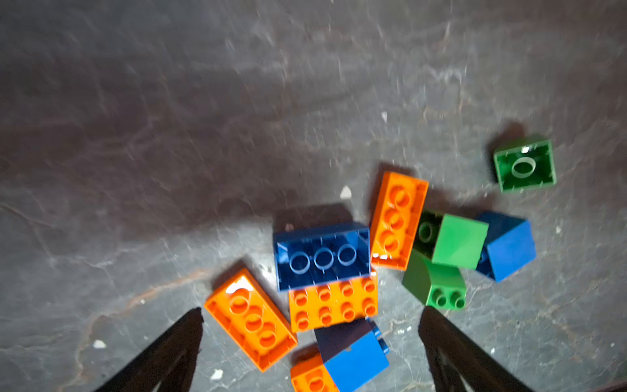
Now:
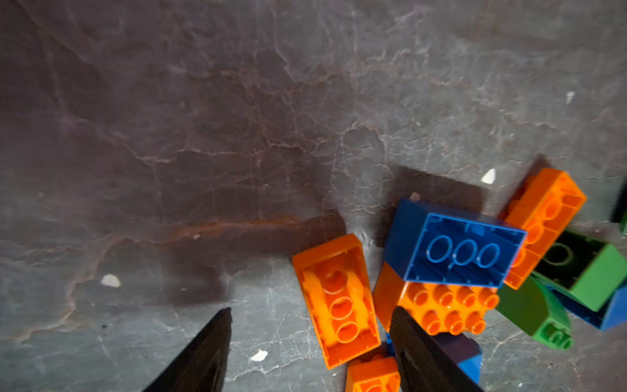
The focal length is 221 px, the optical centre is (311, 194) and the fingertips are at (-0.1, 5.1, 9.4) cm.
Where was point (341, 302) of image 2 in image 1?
[252, 319]
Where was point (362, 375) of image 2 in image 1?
[298, 371]
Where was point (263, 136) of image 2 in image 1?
[163, 228]
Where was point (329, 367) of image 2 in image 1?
[263, 371]
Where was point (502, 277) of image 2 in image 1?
[368, 267]
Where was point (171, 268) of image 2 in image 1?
[133, 325]
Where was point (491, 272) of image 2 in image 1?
[358, 265]
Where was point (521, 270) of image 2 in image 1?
[405, 253]
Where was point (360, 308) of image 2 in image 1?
[272, 319]
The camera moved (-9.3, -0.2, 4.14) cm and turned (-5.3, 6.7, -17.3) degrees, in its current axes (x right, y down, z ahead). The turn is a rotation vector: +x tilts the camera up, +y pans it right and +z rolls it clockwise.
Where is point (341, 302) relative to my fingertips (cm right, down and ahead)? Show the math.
Match in image 1: (252, 319)
Lens distortion: small
Without the rotation = (252, 319) rotated by (5.3, -6.7, 17.3) degrees = (195, 272)
Disparity in x = 195 - 341 = -146 px
Pixels from centre = 195 - 311 = -116 px
Depth = (focal length * move right - pixels from centre * move ahead) / disparity = (221 * (-9.3) - (-116) * 4.14) / (-146) = (-2055.3 - (-480.24)) / (-146) = -1575.06 / (-146) = 10.8 cm
Right of the camera: about 1.5 cm
Down from the camera: about 4.9 cm
From the fingertips = (right, down, depth) - fingertips = (1.5, 4.9, 10.8) - (-0.1, 5.1, 9.4) = (1.6, -0.2, 1.4) cm
Would closing now pinch that exact spot? maybe
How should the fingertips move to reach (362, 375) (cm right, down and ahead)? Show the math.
Match in image 1: (298, 371)
Lens distortion: small
Without the rotation = (298, 371) rotated by (5.3, -6.7, 17.3) degrees = (226, 329)
Disparity in x = 226 - 362 = -136 px
Pixels from centre = 226 - 311 = -85 px
Depth = (focal length * move right - pixels from centre * move ahead) / disparity = (221 * (-9.3) - (-85) * 4.14) / (-136) = (-2055.3 - (-351.9)) / (-136) = -1703.4 / (-136) = 12.5 cm
Right of the camera: about 2.9 cm
Down from the camera: about 9.6 cm
From the fingertips = (right, down, depth) - fingertips = (2.9, 9.6, 12.5) - (-0.1, 5.1, 9.4) = (3.0, 4.5, 3.1) cm
Would closing now pinch that exact spot? no
